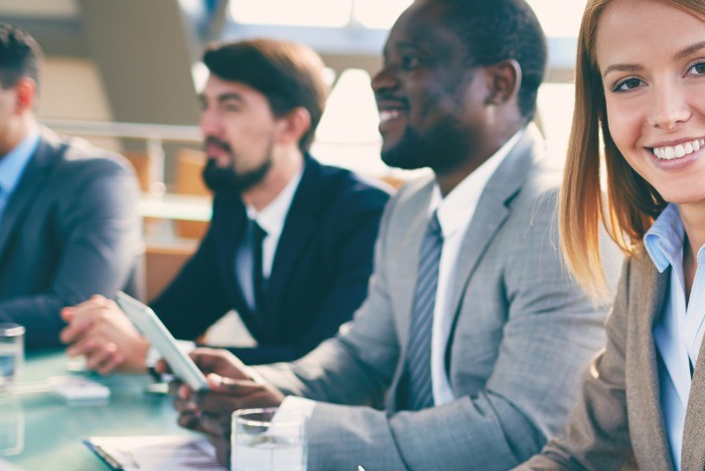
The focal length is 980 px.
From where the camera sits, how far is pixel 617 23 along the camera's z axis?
1202mm

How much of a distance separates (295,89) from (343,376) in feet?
3.90

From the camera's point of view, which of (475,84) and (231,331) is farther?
(231,331)

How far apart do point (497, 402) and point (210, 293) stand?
155 centimetres

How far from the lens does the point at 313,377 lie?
6.73ft

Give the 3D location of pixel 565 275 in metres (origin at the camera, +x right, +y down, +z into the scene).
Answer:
(0.36, 0.07, 1.64)

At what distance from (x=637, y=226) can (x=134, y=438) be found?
2.97 ft

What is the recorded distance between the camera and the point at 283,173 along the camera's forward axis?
3.02 meters

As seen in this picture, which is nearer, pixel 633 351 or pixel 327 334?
pixel 633 351

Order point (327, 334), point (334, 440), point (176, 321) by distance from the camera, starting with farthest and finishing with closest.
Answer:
point (176, 321) > point (327, 334) > point (334, 440)

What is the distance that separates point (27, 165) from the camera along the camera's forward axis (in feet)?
9.82

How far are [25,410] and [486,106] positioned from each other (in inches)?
43.0

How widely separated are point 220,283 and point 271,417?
1.53 meters

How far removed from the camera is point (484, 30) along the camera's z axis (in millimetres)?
2044

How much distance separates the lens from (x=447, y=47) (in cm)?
204

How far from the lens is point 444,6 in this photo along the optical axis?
6.71ft

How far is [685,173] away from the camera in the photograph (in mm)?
1169

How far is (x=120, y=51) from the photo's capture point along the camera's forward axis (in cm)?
982

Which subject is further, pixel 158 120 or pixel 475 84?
pixel 158 120

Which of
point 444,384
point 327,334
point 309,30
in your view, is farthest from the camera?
point 309,30

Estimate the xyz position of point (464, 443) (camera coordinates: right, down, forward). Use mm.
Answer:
(177, 329, 1540)

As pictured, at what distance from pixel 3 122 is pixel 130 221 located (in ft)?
1.62

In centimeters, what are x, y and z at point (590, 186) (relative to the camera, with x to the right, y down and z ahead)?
(34, -7, 140)
